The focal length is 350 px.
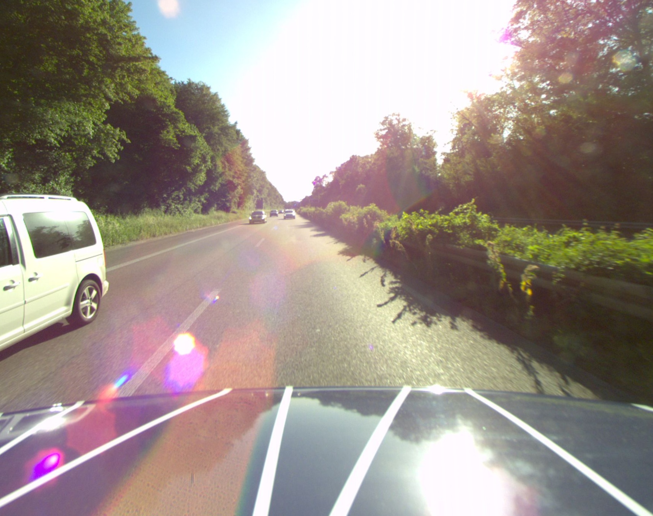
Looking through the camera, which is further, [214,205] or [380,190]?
[380,190]

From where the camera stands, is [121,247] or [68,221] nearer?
[68,221]

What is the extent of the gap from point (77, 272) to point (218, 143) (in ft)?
158

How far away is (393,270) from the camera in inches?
373

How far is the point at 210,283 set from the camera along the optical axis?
314 inches

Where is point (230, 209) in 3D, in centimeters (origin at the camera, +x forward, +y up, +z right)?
(6062, 872, -1755)

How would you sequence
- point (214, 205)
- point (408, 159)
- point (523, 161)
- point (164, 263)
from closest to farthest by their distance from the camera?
point (164, 263)
point (523, 161)
point (214, 205)
point (408, 159)

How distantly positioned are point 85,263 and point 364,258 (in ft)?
26.8

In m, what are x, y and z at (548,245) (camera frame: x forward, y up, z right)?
(6.71, 0.26, 3.90)

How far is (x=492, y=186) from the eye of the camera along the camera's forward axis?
115 ft

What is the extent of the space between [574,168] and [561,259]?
25.3 metres

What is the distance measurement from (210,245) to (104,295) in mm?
11440

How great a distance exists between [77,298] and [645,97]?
87.4ft

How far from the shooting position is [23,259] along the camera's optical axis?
3542 mm

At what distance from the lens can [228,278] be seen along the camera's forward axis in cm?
857

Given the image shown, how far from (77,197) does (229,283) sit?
16.9 meters

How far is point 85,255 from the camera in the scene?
4.64 m

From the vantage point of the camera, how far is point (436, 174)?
158 ft

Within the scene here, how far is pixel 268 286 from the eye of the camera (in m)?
7.68

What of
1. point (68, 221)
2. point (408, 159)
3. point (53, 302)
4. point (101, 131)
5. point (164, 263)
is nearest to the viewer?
point (53, 302)

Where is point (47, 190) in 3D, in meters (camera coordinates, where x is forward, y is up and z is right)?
(15.31, 3.24, -13.64)

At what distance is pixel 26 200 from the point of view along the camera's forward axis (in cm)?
1386
